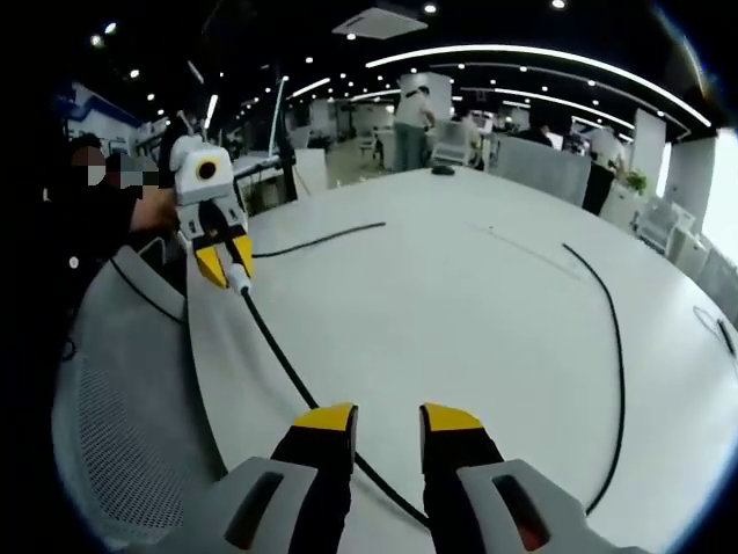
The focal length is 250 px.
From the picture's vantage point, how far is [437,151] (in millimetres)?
2755

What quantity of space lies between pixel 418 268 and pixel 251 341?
10.63 inches

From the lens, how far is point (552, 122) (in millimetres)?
1947

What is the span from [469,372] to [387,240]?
0.303 meters

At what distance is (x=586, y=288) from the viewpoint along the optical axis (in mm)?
311

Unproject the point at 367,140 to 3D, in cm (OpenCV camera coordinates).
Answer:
(-4.1, -270.2, 433.5)

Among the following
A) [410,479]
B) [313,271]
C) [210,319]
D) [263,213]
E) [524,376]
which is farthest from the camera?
[263,213]

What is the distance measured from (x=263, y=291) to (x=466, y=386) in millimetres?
316

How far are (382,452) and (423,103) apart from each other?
3.742 meters

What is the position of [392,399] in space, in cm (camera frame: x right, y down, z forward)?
(2.2, 11.7, 21.3)

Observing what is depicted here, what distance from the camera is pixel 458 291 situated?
1.094 feet

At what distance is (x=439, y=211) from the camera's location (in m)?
0.581

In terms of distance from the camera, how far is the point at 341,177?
376.2 cm

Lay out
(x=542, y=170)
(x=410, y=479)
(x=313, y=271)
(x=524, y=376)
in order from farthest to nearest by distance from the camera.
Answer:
(x=542, y=170), (x=313, y=271), (x=524, y=376), (x=410, y=479)

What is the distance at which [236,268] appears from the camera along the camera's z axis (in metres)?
0.227

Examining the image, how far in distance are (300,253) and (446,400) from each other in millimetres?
358

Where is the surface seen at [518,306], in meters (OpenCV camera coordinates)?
(0.209, 0.040, 0.297)

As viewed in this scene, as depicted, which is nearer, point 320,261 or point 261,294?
point 261,294

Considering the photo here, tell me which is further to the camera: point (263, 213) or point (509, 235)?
point (263, 213)

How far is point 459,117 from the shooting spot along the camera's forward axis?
99.87 inches

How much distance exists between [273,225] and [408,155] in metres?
3.224

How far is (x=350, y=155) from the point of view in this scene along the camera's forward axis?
491.3 centimetres

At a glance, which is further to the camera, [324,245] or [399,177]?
[399,177]
